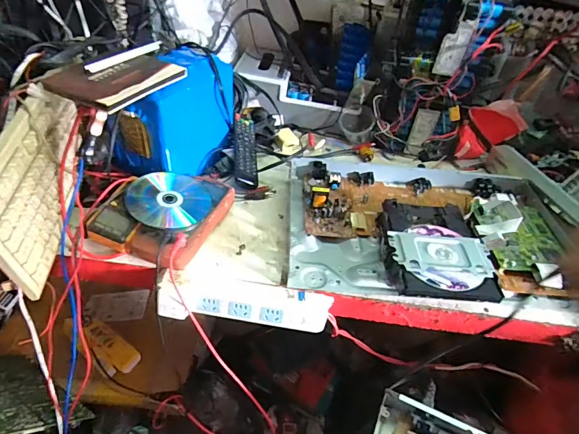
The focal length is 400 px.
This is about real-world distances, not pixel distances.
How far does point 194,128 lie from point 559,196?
1.945 feet

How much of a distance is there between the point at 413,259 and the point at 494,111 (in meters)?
0.45

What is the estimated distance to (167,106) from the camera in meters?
0.54

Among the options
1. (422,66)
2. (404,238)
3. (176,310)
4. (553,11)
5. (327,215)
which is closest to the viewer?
(176,310)

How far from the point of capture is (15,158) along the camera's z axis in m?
0.44

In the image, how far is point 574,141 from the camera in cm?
78.5

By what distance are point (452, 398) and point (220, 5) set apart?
2.992 feet

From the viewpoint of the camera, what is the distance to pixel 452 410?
75.4 cm

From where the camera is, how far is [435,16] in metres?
0.66

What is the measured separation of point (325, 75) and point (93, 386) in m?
0.73

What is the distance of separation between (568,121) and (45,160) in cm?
93.1

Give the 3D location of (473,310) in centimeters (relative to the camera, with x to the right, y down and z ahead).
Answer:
(24.1, 12.3, 52.5)

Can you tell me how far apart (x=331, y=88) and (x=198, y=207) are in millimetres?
413

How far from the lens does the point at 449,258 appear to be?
528 millimetres

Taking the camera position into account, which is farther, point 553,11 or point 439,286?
point 553,11

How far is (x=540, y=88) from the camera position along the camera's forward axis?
844mm

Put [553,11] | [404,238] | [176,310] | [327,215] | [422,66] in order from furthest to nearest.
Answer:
[553,11]
[422,66]
[327,215]
[404,238]
[176,310]

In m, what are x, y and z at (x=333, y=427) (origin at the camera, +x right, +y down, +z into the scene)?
(0.098, 0.471, 0.888)

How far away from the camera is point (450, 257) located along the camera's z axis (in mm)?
528

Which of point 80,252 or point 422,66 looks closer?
point 80,252

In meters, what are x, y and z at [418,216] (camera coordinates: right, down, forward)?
(0.197, -0.001, 0.609)

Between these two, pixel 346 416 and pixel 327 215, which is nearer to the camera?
pixel 327 215

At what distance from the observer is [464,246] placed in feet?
1.79
